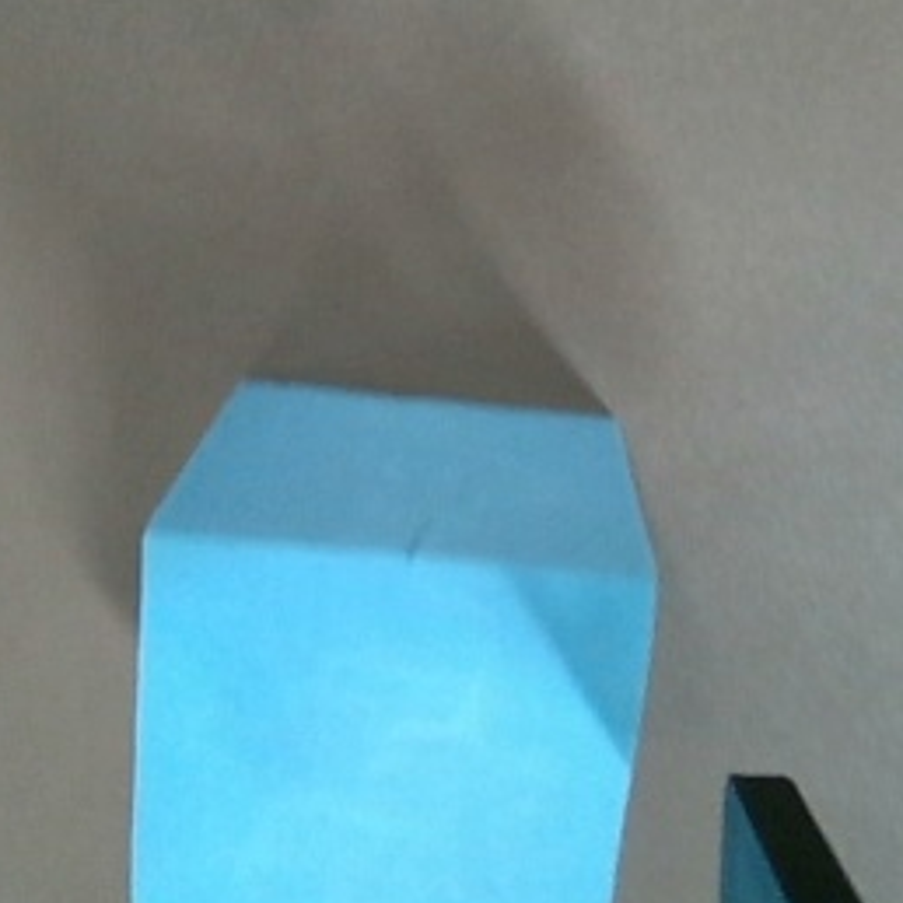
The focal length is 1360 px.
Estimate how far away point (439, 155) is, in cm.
20.3
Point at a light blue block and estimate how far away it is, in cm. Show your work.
Location: (397, 603)
Opposite edges: (142, 662), (637, 714)
Apparent span = √((637 - 142)² + (714 - 662)²) = 498 px
Real span ≈ 5.8 cm
Depth = focal length × real span / apparent span = 1360 × 5.8 / 498 = 15.8 cm
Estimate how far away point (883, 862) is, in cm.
22.9
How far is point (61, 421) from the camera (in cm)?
21.8
